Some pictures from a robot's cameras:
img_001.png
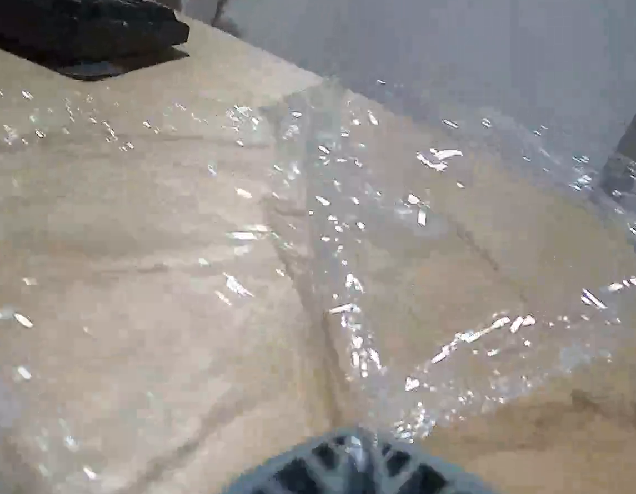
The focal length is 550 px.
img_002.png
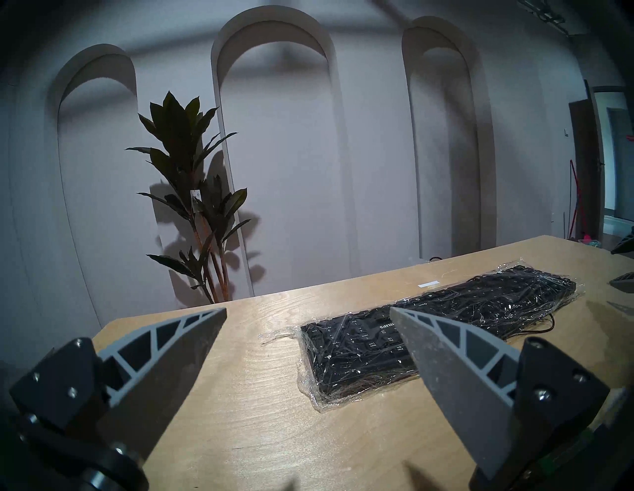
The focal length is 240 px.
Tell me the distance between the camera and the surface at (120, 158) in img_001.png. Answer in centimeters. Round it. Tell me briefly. Somewhere near 20 centimeters.
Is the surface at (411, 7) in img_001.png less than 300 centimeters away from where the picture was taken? Yes.
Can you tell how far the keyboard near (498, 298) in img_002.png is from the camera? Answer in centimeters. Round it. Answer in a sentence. The camera is 32 centimeters from the keyboard near (498, 298) in img_002.png.
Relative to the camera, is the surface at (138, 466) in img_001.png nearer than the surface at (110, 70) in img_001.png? Yes.
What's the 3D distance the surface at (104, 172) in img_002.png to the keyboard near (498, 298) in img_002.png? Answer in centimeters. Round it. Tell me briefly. About 226 centimeters apart.
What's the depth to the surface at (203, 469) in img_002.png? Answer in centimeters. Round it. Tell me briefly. The depth is 17 centimeters.
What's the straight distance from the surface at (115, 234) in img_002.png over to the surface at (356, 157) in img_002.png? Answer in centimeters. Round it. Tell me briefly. I'd say 186 centimeters.
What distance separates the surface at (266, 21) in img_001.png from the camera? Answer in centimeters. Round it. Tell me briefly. I'd say 182 centimeters.
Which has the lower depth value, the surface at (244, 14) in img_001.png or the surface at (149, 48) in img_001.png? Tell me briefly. the surface at (149, 48) in img_001.png
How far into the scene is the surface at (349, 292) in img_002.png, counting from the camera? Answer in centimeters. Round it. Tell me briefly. The depth is 48 centimeters.
